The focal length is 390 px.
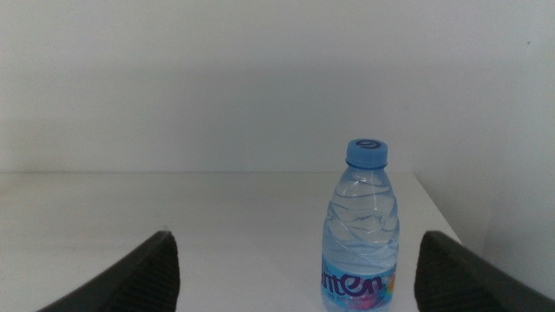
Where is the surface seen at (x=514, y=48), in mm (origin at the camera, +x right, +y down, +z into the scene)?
(346, -156, 560)

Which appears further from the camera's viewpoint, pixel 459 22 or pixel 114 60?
pixel 114 60

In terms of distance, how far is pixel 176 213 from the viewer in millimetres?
536

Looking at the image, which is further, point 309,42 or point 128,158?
point 128,158

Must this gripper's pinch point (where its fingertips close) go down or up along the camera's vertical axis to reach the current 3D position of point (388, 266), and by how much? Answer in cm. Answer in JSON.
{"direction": "down", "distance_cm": 5.5}

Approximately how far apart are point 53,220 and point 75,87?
0.684 ft

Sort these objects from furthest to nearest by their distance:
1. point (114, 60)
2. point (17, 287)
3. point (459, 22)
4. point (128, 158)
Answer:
1. point (128, 158)
2. point (114, 60)
3. point (459, 22)
4. point (17, 287)

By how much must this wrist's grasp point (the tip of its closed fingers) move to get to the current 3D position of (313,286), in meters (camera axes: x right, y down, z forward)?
(0.035, 0.098, 0.277)

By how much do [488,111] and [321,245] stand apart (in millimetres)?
349

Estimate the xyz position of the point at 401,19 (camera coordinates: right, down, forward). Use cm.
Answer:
(18.0, -19.4, 55.0)

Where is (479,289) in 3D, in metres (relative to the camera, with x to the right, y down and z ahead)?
(0.045, 0.029, 0.086)

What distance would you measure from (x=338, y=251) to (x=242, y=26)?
1.216 ft

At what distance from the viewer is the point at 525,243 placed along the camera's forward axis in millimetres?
561

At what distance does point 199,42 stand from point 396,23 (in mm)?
282

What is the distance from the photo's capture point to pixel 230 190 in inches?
23.79

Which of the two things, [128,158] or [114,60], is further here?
[128,158]

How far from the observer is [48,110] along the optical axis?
0.624 metres

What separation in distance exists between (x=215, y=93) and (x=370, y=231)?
37.2 cm

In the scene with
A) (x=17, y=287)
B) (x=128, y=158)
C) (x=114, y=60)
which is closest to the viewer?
(x=17, y=287)

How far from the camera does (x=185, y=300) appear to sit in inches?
14.95

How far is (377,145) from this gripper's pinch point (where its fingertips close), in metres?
0.201

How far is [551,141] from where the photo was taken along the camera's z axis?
1.660 ft

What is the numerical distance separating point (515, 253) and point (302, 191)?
332 millimetres

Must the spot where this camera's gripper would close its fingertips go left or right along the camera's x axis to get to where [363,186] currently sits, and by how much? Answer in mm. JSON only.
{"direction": "right", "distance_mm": 64}

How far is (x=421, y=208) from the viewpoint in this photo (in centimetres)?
54.5

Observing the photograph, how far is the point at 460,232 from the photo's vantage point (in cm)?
68.5

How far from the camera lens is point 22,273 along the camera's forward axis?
420mm
